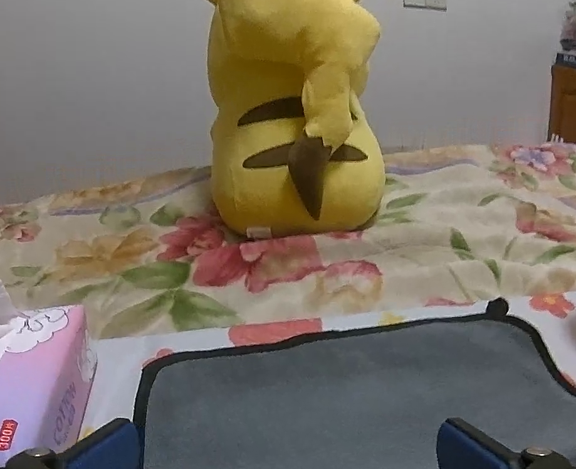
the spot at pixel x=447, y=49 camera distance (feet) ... 5.2
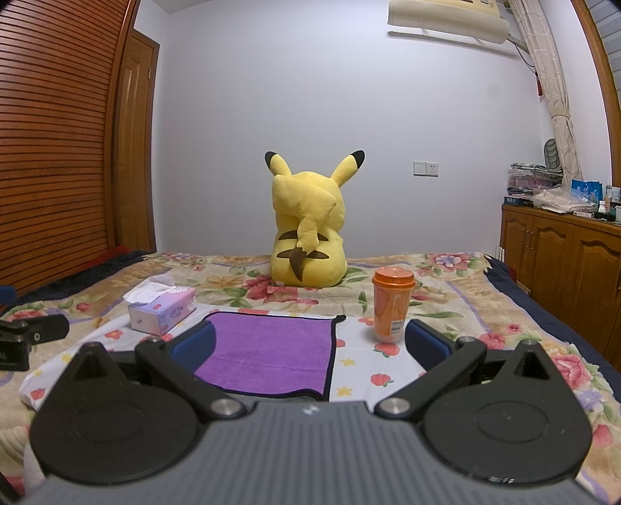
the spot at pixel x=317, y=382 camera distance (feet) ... 1.3
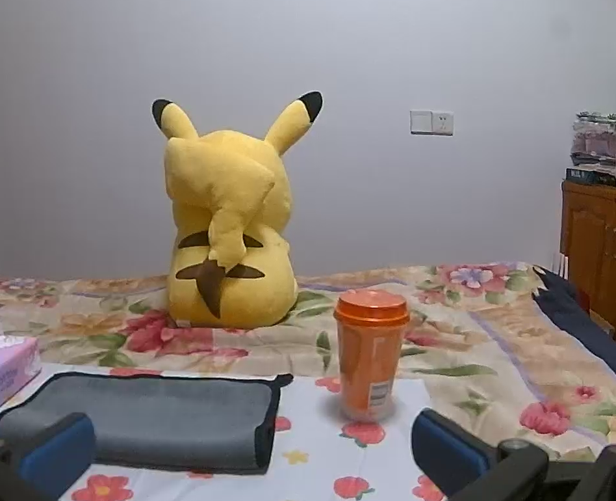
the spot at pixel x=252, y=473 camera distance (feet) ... 1.4
